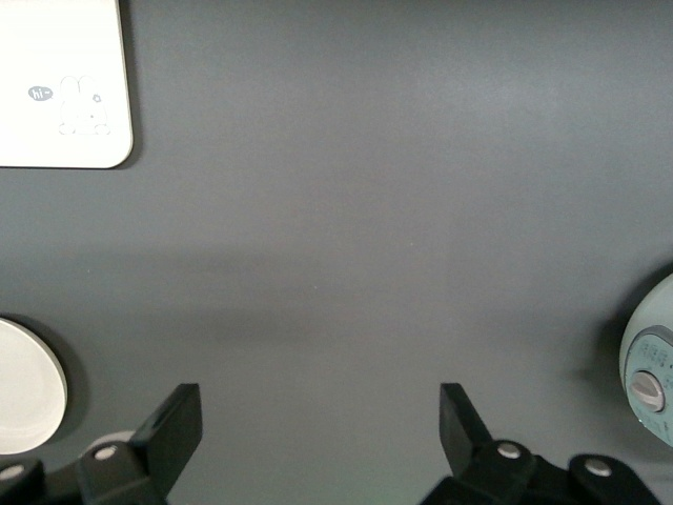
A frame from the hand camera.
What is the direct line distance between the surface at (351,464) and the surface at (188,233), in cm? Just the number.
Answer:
37.7
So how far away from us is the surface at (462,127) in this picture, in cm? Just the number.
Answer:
44.1
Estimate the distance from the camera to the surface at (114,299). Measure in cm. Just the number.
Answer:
50.8
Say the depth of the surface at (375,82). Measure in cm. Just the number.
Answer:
43.4
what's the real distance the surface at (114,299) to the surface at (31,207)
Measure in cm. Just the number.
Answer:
14.4
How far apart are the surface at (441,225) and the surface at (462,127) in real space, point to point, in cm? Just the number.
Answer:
10.9
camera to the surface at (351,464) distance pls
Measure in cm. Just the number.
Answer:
55.5
